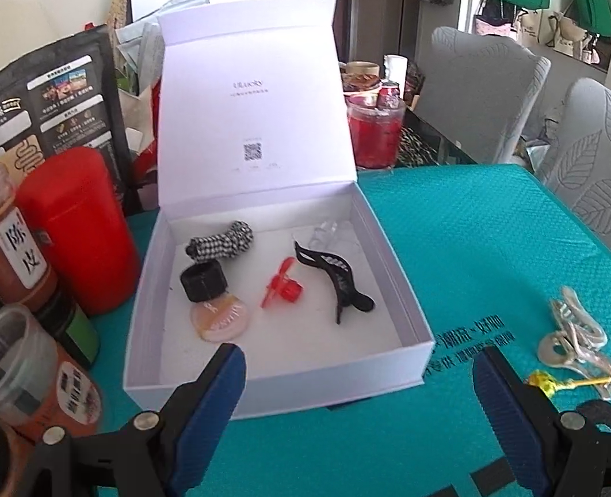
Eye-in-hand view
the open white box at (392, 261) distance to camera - 0.30 m.
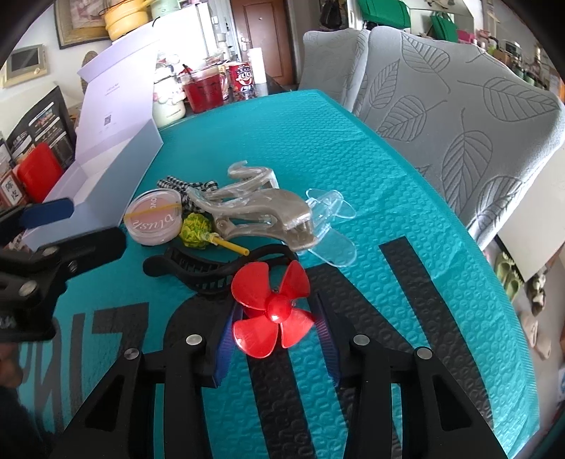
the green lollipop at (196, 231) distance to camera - 0.15 m.
